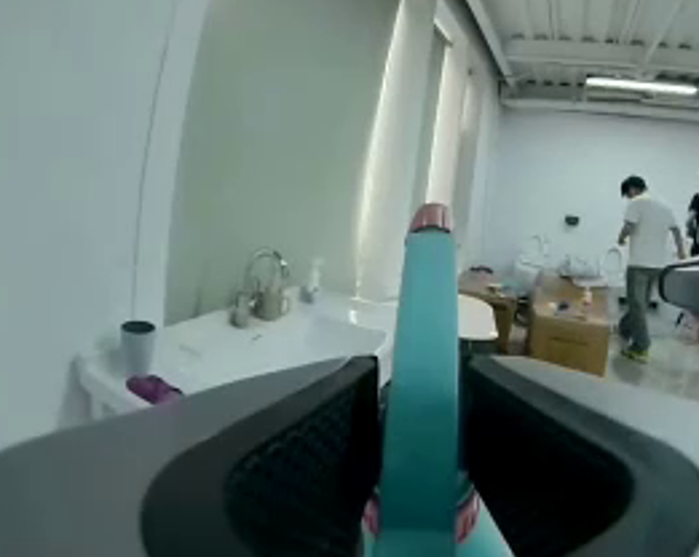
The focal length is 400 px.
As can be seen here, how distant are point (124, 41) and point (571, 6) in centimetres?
320.6

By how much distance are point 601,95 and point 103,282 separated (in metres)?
4.617

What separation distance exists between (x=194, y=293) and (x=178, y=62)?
28.67 inches

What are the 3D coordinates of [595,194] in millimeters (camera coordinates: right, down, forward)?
(2750, -838, 3927)

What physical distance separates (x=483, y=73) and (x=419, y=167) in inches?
63.39

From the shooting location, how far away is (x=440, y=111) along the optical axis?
2.939m

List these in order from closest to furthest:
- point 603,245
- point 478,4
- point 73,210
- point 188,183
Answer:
1. point 73,210
2. point 188,183
3. point 478,4
4. point 603,245

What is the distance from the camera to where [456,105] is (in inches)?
116.85

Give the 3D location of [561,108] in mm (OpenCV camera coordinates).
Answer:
(2346, -1825, 3791)

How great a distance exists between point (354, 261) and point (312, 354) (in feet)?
3.125

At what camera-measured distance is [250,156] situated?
1417 millimetres

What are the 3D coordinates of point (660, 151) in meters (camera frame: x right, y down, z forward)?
(3.466, -1.260, 3.523)

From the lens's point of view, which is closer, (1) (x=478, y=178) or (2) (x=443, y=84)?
(2) (x=443, y=84)

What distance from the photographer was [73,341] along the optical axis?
34.45 inches

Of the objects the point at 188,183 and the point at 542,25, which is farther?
the point at 542,25

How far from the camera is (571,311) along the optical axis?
2705 millimetres

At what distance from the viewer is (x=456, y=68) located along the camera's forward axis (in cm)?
288.9

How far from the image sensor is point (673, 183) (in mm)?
3537

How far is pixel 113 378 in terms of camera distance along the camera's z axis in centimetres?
88.1

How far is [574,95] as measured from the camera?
363.1 cm

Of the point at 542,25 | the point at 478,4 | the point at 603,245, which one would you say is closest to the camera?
the point at 478,4

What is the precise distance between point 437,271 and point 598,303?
3.156m

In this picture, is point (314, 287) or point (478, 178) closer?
point (314, 287)
